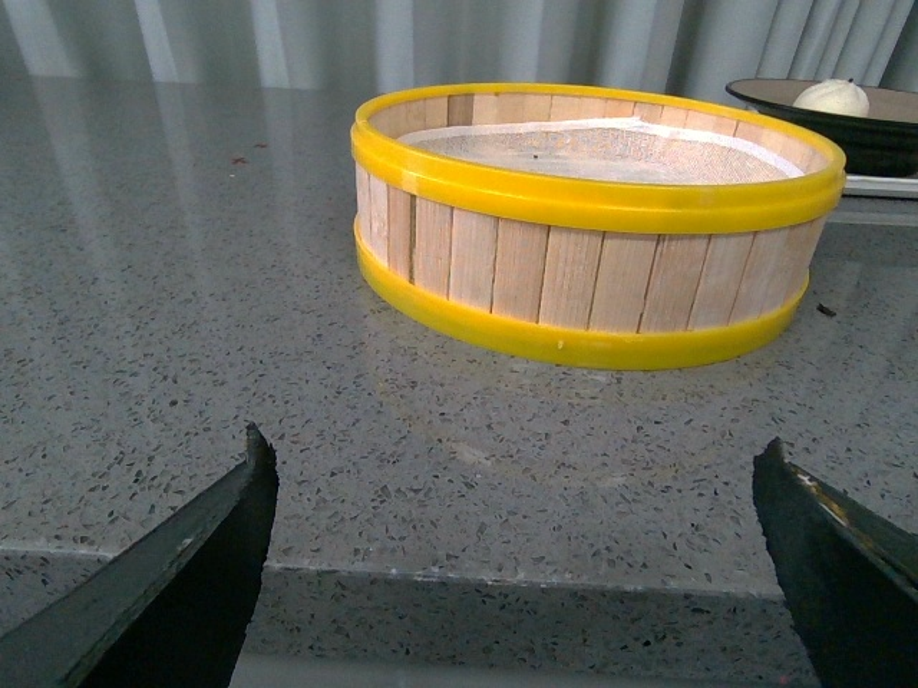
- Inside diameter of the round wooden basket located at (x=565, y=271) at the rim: 21.6 centimetres
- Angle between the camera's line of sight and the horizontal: 32 degrees
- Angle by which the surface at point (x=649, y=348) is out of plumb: 2 degrees
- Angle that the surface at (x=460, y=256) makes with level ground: 89 degrees
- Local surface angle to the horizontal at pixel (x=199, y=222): 0 degrees
